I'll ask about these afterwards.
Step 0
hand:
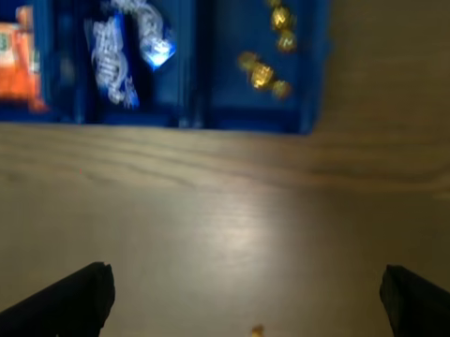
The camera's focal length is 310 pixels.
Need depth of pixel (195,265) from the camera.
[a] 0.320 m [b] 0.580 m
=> a
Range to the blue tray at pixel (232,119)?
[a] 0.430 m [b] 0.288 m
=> b
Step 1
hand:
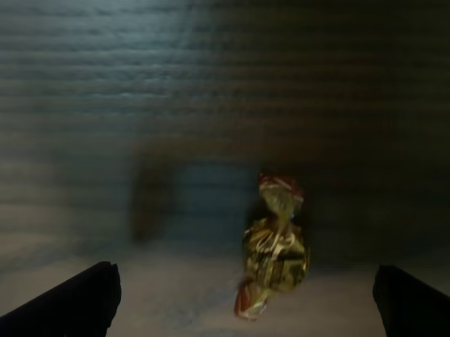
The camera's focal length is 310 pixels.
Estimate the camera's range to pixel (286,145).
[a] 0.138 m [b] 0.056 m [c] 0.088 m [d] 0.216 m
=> c
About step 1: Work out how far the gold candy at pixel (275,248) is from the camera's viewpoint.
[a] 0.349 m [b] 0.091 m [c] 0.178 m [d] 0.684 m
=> b
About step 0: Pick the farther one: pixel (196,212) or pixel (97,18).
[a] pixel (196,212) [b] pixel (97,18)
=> a
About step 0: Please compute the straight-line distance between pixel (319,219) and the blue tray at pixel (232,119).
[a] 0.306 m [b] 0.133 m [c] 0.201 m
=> b
